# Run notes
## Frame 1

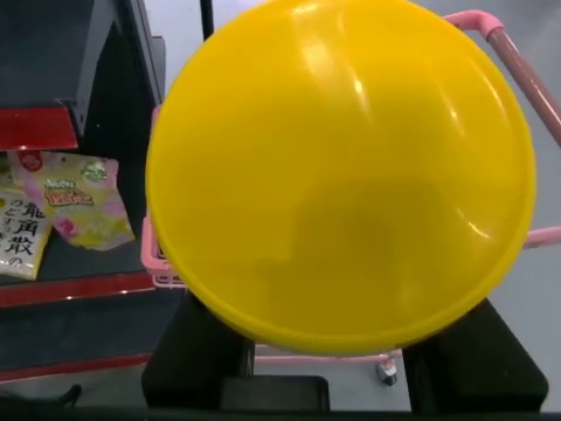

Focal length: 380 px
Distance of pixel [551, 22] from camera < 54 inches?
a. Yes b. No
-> b
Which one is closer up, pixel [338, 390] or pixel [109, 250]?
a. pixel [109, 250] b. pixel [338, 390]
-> a
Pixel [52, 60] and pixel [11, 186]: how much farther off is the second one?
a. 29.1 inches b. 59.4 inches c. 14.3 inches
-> c
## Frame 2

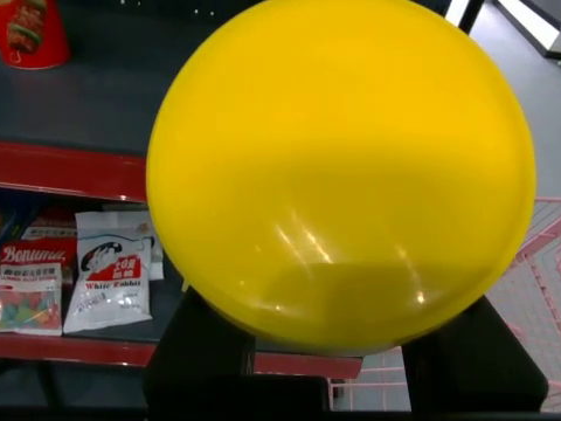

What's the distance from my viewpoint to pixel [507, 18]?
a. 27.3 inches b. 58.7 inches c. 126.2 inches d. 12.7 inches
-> c
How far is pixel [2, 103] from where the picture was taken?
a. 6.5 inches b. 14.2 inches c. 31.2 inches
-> b
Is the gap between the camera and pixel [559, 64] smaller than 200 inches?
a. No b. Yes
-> b
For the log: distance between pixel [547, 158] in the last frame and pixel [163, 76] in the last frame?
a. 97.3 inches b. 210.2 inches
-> a
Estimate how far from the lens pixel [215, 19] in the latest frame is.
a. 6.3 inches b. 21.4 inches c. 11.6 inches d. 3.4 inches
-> b
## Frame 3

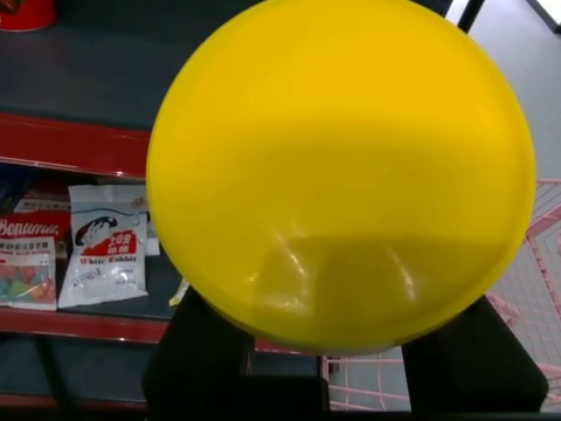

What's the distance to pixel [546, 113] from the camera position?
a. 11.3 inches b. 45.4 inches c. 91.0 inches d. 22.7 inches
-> c
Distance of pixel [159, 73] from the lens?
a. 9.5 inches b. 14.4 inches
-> b
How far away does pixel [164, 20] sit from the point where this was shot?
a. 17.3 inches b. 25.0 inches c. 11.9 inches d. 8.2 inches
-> a
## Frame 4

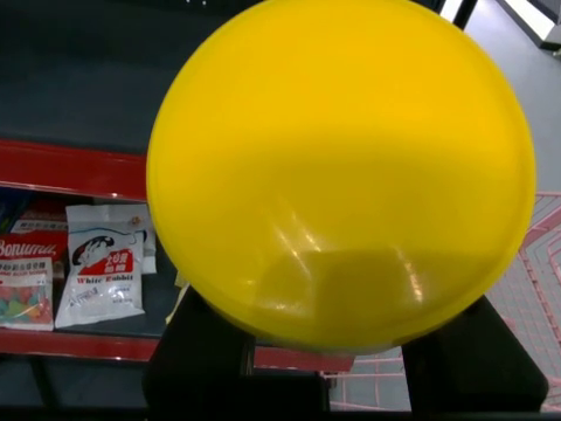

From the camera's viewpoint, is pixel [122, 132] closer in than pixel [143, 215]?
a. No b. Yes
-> b
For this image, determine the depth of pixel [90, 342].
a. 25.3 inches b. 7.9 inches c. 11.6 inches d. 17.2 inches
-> a
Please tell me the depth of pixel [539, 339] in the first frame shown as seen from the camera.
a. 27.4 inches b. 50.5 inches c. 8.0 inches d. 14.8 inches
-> b
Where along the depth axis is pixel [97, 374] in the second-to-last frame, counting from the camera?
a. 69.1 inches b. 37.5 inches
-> b
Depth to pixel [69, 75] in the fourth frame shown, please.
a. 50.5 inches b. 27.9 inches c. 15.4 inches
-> c
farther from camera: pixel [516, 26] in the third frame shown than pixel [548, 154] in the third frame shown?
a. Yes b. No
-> a
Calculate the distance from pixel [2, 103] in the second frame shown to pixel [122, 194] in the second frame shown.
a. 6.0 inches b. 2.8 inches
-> a
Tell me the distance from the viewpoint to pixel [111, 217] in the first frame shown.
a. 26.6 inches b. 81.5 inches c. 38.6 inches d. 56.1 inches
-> a
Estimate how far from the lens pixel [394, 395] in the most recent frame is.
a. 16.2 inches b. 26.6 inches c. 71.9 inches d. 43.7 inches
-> d
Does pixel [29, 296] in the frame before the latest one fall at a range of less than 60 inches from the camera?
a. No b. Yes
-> b
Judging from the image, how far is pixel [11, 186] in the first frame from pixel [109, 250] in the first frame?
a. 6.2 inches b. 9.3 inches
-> b
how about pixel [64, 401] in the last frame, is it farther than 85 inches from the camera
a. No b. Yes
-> a
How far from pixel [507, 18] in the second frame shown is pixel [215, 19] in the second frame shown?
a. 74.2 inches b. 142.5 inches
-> b
